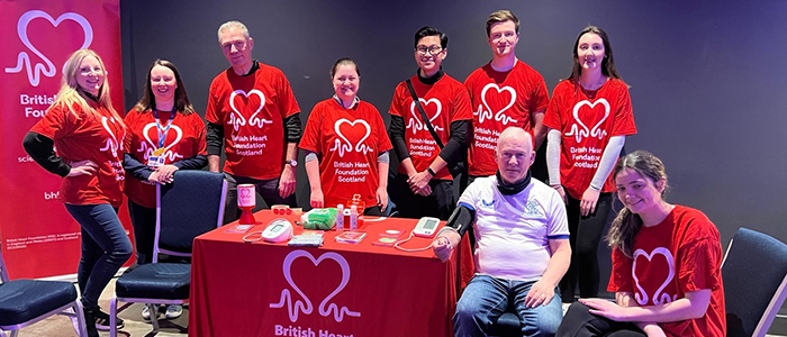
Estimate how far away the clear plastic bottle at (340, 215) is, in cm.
244.5
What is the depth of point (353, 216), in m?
2.42
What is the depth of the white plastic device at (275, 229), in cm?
222.3
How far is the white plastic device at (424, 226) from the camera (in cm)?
234.4
